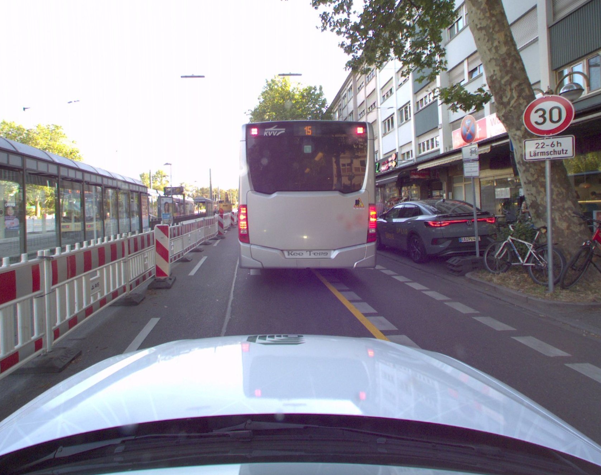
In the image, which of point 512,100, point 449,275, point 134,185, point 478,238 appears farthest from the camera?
point 134,185

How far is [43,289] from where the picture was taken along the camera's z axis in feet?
10.5

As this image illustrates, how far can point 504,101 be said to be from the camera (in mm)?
6016

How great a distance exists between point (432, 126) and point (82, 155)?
196 feet

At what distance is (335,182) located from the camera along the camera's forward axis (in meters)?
6.19

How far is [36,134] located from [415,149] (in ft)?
205

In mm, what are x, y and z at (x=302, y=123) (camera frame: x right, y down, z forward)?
(26, -2069, 6206)

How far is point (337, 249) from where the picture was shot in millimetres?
6271

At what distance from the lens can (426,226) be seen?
8.70 metres

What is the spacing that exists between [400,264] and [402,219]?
4.90 ft

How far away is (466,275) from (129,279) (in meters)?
6.48

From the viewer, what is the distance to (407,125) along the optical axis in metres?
24.8

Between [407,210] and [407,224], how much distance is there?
20.8 inches

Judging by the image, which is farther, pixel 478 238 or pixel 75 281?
pixel 478 238

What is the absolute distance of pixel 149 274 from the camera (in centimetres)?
675

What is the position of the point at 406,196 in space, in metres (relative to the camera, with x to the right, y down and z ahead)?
(7.23, -2.89, 24.56)

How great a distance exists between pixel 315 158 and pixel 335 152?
386 millimetres

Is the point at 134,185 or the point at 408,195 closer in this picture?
the point at 134,185

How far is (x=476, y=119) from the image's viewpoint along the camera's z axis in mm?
7060

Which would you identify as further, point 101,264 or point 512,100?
point 512,100

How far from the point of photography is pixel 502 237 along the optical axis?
23.1ft

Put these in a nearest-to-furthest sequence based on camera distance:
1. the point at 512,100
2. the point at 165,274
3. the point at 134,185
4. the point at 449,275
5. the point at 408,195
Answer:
the point at 512,100 < the point at 165,274 < the point at 449,275 < the point at 134,185 < the point at 408,195

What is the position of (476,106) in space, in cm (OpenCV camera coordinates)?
(343, -256, 691)
